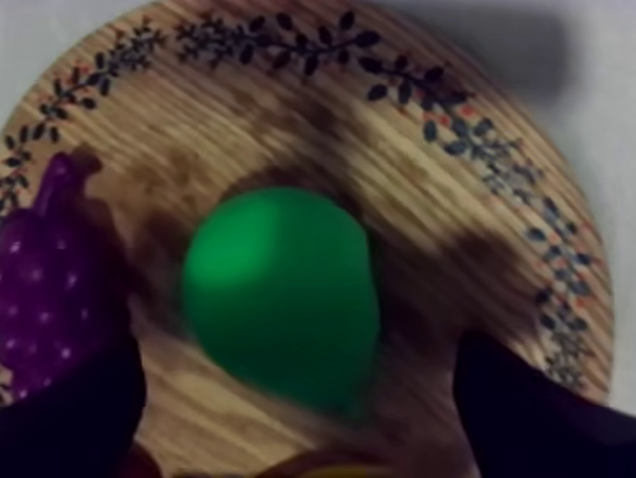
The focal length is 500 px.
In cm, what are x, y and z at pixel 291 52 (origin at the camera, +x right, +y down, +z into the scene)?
(-0.9, -6.6, 16.6)

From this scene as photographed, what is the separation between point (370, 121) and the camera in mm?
165

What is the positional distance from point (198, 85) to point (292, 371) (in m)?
0.109

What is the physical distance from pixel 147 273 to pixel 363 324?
102 mm

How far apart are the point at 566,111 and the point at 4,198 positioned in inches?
9.63

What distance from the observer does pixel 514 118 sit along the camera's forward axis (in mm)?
152

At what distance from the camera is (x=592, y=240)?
0.153 metres

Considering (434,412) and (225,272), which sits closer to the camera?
(225,272)

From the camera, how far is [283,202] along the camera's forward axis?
13.9cm

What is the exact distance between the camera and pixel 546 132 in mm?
162

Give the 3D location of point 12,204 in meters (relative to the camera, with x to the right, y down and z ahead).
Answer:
(-0.144, -0.017, 0.200)

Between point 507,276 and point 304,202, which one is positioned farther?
point 507,276

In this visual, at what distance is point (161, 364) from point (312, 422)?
2.75 inches

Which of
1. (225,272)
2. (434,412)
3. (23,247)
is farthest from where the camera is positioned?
(434,412)

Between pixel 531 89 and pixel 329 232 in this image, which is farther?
pixel 531 89

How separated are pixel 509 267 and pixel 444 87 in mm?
66

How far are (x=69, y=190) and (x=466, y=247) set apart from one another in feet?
0.493

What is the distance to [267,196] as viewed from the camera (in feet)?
0.461

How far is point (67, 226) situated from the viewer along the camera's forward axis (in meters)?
0.167

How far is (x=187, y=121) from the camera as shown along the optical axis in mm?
180

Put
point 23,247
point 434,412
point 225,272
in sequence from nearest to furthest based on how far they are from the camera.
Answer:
point 225,272 → point 23,247 → point 434,412

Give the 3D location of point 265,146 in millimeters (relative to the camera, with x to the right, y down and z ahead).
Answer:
(-19, -33, 176)

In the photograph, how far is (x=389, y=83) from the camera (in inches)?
6.34
